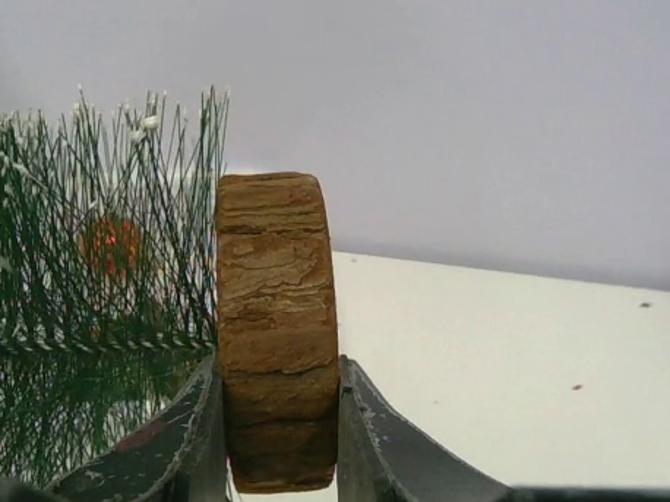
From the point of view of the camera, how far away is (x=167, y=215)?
0.163 meters

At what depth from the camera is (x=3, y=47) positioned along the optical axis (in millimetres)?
651

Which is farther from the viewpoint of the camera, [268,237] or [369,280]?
[369,280]

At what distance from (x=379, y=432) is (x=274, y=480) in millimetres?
47

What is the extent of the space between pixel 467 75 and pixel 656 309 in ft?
1.231

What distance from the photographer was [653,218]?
2.242ft

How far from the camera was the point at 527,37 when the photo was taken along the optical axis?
57.6cm

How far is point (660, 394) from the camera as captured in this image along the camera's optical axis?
61.6 centimetres

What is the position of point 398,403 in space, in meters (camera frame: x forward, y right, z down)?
(0.591, 0.066, 0.159)

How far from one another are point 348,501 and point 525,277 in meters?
0.687

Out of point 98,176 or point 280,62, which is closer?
point 98,176

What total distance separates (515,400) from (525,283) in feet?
0.612

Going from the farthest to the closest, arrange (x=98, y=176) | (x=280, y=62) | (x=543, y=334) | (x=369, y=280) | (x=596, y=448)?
(x=369, y=280)
(x=543, y=334)
(x=280, y=62)
(x=596, y=448)
(x=98, y=176)

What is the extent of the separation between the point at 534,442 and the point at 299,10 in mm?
489

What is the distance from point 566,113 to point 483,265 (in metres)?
0.221

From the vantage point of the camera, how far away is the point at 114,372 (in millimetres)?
162

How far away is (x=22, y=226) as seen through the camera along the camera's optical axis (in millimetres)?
154

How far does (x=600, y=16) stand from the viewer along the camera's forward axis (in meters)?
0.556

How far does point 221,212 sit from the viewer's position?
0.133m

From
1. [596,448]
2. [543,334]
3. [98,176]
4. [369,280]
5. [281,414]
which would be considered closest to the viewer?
[281,414]

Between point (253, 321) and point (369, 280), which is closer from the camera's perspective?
point (253, 321)

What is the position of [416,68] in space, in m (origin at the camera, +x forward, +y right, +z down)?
(0.609, 0.083, -0.187)

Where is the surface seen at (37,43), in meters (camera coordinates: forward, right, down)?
(0.642, -0.336, -0.234)
